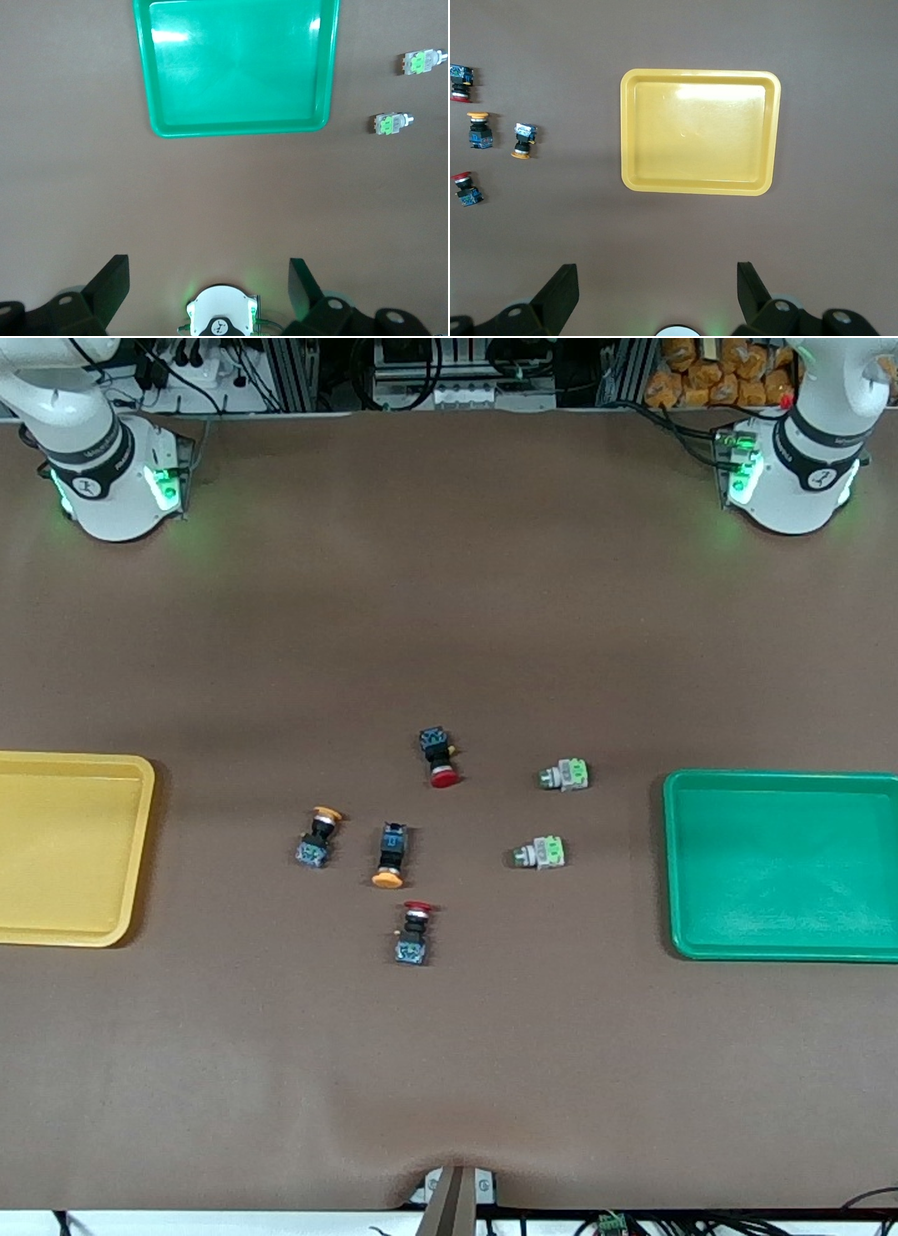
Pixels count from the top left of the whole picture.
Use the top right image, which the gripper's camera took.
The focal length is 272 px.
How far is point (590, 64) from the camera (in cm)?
58.8
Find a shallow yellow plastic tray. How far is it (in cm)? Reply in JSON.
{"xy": [699, 190], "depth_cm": 60.3}
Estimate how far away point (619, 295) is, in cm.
69.5
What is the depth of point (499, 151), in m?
0.642
